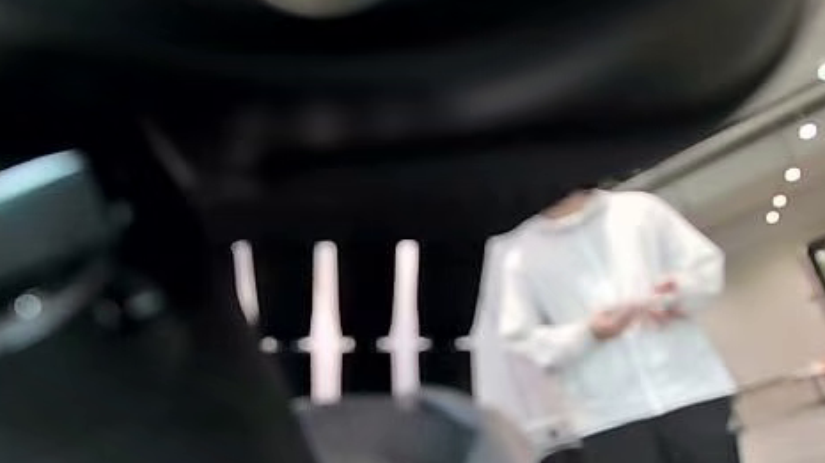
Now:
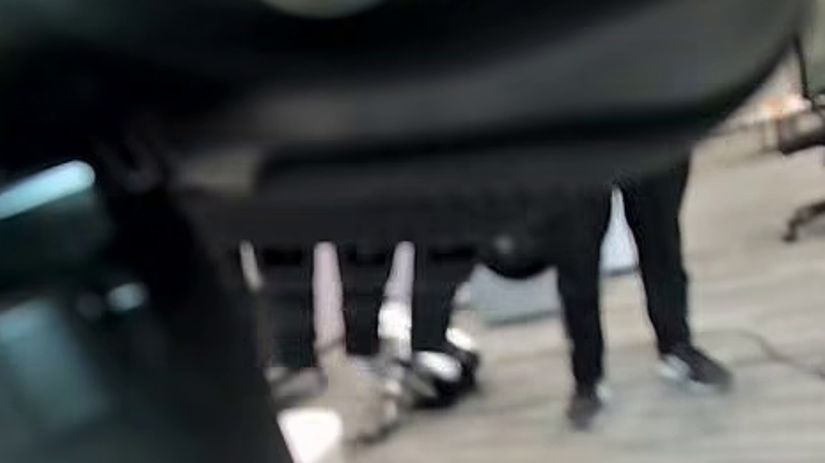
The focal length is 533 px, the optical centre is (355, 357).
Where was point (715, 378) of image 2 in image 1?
out of view
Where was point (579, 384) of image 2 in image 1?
out of view
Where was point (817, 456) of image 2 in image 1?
out of view
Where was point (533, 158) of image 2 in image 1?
on the gripper
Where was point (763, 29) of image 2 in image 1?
on the gripper
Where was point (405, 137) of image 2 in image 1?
on the gripper
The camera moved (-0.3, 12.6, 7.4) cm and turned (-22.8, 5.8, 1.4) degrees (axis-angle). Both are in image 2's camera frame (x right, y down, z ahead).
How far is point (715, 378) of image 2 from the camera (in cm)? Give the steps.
Same point in image 1: out of view, so can't triangulate
Depth by eye ≈ 136.6 cm
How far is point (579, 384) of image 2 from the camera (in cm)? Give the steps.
Same point in image 1: out of view, so can't triangulate
Depth by eye ≈ 149.2 cm
